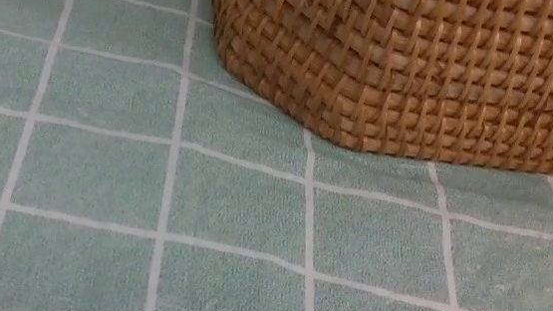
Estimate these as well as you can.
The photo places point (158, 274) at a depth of 25.7 cm.
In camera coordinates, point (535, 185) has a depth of 34.4 cm.
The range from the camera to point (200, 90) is 32.3 cm.
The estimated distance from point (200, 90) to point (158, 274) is 8.8 cm.
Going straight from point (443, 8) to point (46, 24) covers 13.9 cm.
